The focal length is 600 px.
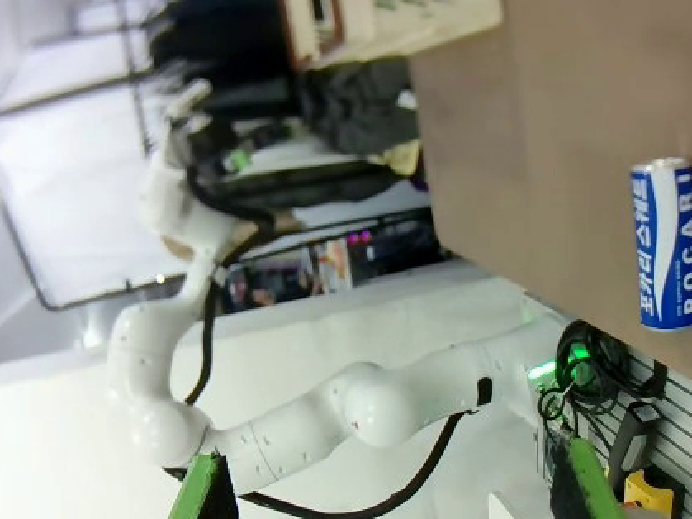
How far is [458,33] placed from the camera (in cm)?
75.0

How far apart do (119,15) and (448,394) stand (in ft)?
5.27

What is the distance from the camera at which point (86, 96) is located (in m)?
1.88

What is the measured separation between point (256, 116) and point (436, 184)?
0.90 m

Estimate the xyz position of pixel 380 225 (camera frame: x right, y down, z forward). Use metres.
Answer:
(0.148, -0.146, 2.583)

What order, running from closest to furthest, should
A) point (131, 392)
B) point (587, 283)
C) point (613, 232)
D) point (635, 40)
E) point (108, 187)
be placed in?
point (635, 40) < point (613, 232) < point (587, 283) < point (131, 392) < point (108, 187)

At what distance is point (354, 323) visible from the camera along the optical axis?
180.9 cm

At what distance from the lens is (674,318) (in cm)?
42.6

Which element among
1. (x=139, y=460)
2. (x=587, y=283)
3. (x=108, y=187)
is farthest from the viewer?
(x=108, y=187)

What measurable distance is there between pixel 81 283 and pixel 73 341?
0.24 m

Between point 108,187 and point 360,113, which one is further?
point 108,187

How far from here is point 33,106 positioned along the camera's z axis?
1.85 m

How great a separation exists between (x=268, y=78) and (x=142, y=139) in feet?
1.72

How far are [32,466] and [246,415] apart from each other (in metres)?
0.69

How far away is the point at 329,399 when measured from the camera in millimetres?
912

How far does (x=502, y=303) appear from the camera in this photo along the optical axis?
2156 mm

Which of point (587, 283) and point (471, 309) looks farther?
point (471, 309)

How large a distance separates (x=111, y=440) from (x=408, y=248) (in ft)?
5.00

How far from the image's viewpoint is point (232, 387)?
174.1cm

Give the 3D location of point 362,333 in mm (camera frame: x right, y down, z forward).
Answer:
(49, 223, 1819)

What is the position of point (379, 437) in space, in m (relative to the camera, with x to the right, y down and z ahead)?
(0.048, 0.264, 0.868)

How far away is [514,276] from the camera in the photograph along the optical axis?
80.3 centimetres

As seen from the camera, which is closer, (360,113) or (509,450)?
(360,113)
